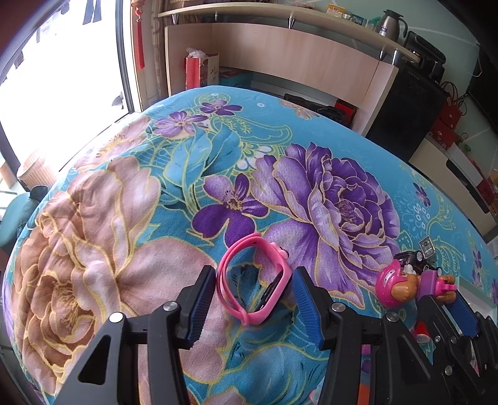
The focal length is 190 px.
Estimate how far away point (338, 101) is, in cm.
105.9
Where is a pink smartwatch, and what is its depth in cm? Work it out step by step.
Location: (275, 253)
Endpoints: (221, 259), (279, 297)
Span in pixels = sqrt((279 - 221)^2 + (297 - 259)^2) = 69 px
Real span: about 4.8 cm
Depth = focal length * real span / span in pixels = 190 * 4.8 / 69 = 13.2 cm
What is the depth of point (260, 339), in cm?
11.4
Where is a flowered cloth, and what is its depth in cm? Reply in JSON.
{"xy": [217, 165], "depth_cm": 19.1}
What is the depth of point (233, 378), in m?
0.095
